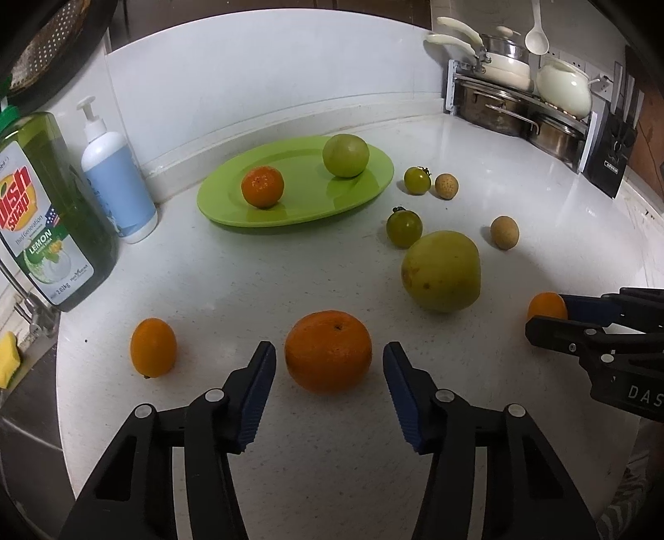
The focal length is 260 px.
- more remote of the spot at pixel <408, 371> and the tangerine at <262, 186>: The tangerine at <262, 186>.
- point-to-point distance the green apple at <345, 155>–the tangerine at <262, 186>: 3.6 inches.
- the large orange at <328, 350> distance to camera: 4.2 inches.
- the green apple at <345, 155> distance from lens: 9.3 inches.
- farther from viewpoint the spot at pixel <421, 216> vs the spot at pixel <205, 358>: The spot at pixel <421, 216>.
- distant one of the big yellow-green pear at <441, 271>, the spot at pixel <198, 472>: The big yellow-green pear at <441, 271>.
